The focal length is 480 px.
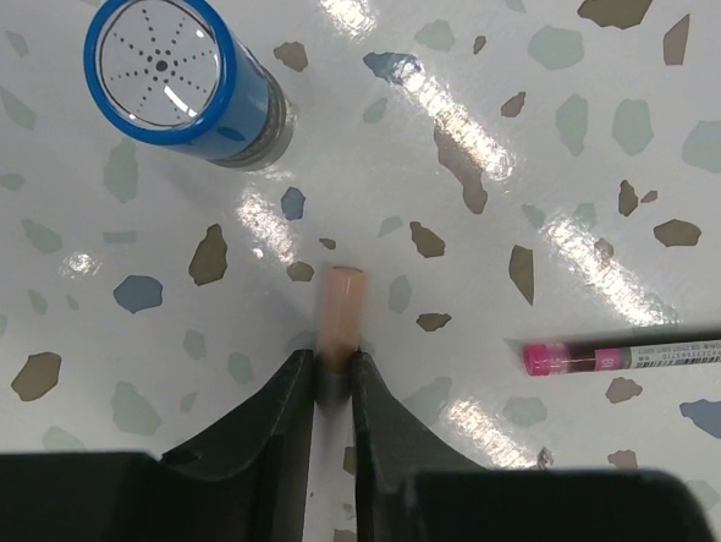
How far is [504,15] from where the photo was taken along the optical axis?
0.137m

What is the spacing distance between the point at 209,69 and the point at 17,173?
101 mm

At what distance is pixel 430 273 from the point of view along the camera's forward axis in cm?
14.7

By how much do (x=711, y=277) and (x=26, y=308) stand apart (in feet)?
0.709

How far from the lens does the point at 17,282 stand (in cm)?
15.0

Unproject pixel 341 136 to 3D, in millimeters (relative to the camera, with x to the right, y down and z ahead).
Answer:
(-6, -40, 142)

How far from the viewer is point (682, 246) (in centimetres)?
14.4

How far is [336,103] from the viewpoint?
0.141 metres

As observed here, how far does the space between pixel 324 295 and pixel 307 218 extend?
0.079 feet

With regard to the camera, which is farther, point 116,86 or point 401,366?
point 401,366

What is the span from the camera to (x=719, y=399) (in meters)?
0.151

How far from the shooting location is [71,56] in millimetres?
141

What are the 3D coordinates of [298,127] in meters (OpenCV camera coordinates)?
(-0.018, -0.042, 0.142)

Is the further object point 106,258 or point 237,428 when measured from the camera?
point 106,258

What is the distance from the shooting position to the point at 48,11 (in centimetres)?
13.9

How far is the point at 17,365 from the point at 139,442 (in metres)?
0.047

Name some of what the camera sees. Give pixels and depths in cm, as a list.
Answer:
- blue cylinder (160, 69): 8.3 cm
- pink-capped pen (632, 352): 14.0 cm
- thin peach-coloured stick (341, 306): 14.4 cm
- desk (472, 59): 13.9 cm
